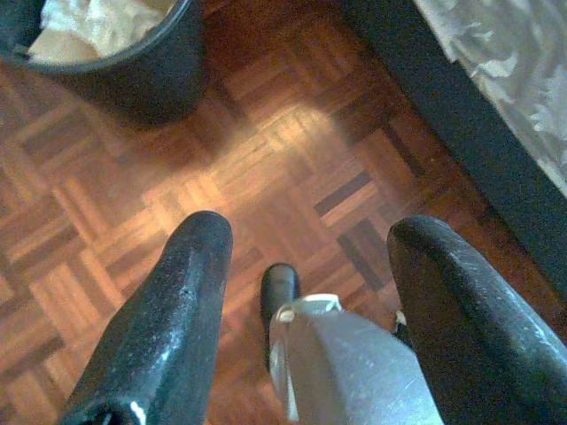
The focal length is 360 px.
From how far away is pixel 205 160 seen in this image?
0.671m

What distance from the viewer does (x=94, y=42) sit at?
1.686 feet

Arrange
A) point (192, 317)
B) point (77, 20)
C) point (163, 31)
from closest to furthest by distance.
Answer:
point (192, 317), point (163, 31), point (77, 20)

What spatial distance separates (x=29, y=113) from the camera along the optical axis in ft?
2.162

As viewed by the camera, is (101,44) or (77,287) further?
(77,287)

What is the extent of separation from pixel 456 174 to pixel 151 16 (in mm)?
595

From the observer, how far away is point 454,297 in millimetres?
68

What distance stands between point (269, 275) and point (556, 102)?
48.1 cm

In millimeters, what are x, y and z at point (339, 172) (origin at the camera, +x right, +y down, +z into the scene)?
(107, -75, 681)

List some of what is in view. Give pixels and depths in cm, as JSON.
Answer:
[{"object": "bin", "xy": [133, 71], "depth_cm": 40.8}]

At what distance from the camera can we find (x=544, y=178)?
502 millimetres

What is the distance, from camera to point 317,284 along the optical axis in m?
0.662

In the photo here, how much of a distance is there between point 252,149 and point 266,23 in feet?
0.827

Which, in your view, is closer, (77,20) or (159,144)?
(77,20)

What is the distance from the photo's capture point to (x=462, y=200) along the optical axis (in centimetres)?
68.6

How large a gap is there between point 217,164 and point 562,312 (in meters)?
0.717

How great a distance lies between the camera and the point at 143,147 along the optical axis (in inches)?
26.26

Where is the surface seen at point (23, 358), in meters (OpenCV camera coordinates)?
(-0.452, 0.256, 0.621)
